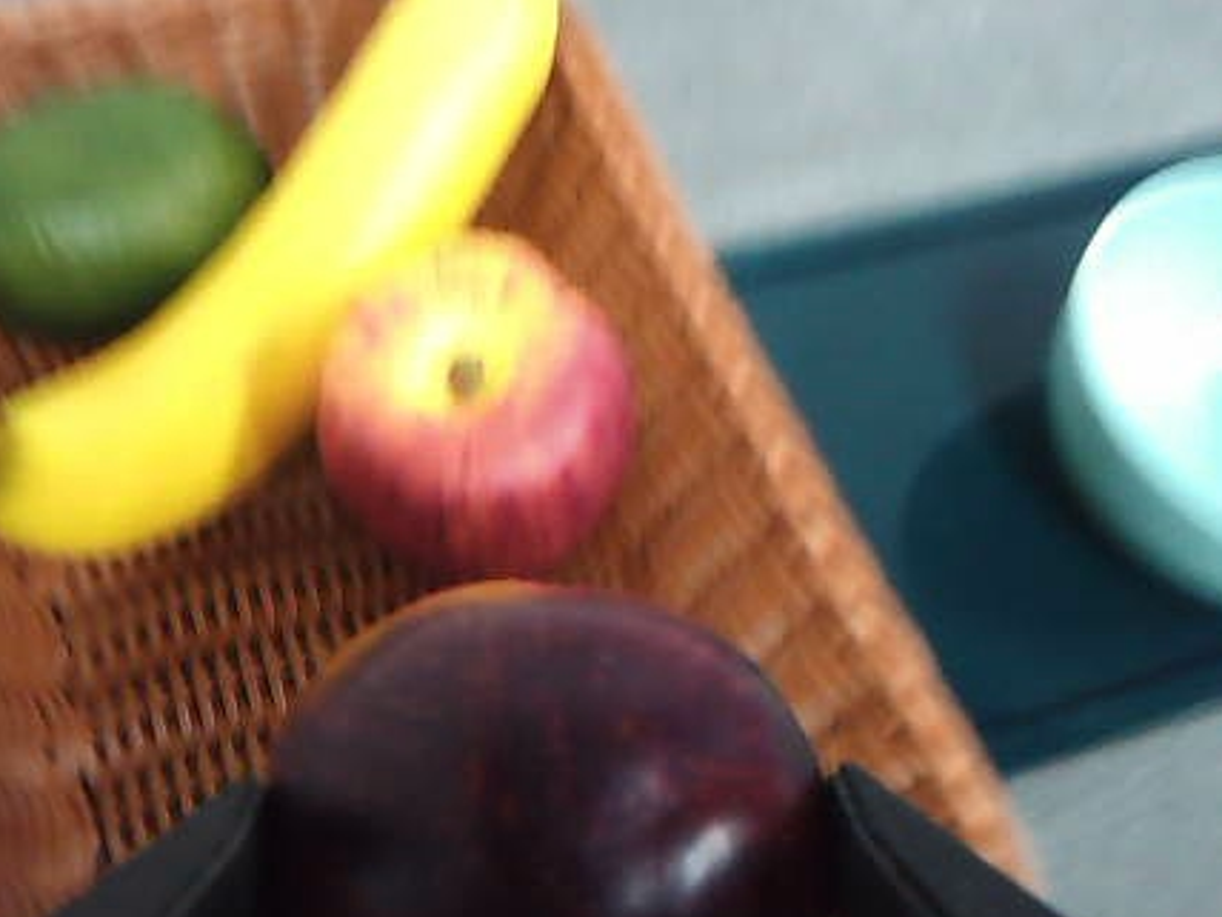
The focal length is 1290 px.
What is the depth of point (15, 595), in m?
0.288
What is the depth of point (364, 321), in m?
0.270
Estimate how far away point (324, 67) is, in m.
0.341
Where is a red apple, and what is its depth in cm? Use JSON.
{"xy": [478, 398], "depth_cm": 26.3}
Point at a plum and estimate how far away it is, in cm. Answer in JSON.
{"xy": [546, 884], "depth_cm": 9.9}
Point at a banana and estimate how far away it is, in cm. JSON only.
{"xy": [278, 272], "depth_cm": 29.5}
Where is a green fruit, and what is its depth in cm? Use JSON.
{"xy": [89, 198], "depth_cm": 29.5}
